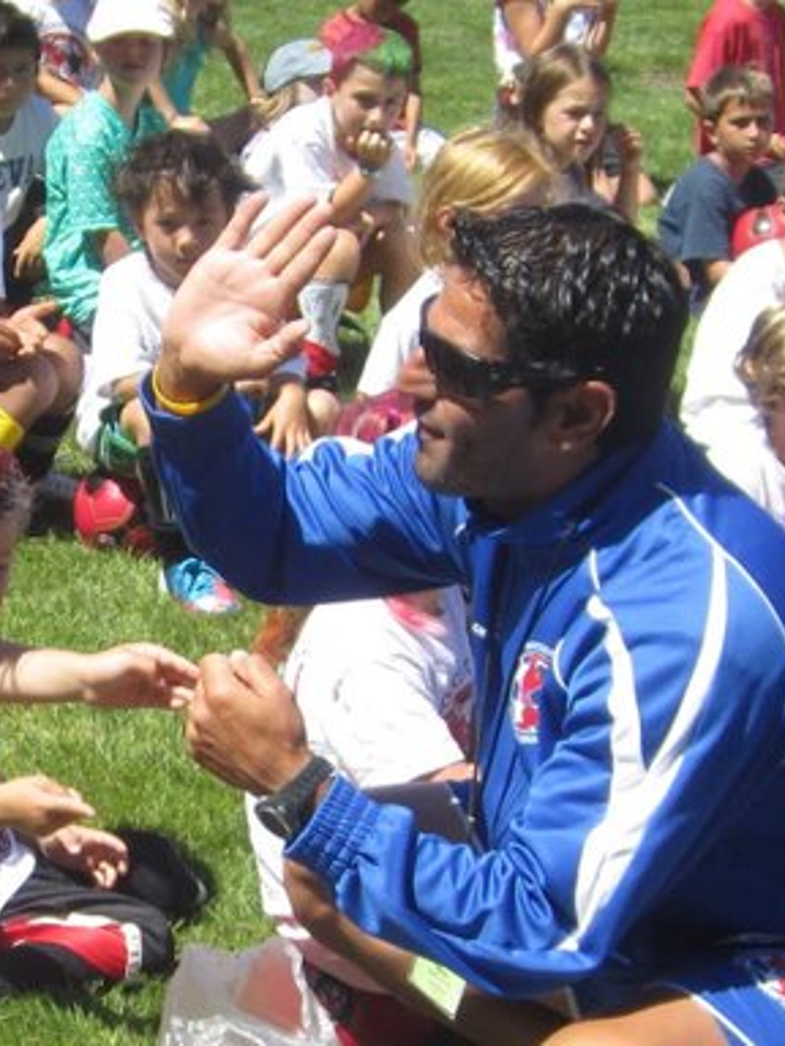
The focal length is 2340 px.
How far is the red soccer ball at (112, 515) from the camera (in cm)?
739.1
